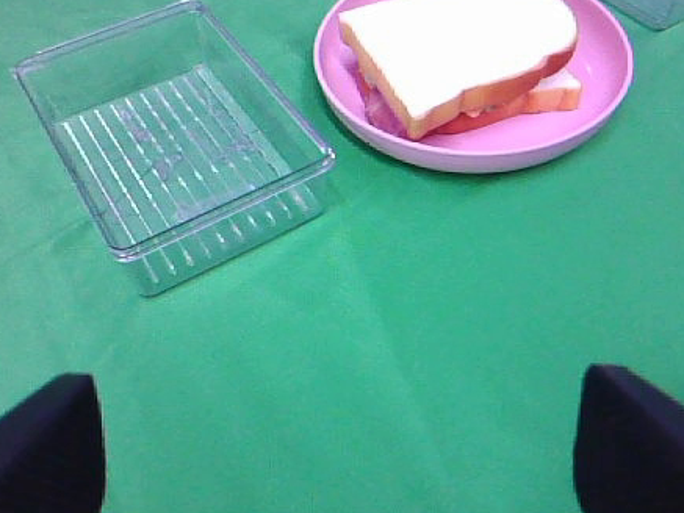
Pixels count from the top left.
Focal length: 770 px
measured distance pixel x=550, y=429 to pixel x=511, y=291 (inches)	3.2
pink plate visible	yes
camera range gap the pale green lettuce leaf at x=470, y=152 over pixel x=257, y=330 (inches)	no pale green lettuce leaf visible
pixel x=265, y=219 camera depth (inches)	17.4
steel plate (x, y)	no steel plate visible
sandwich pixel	x=464, y=50
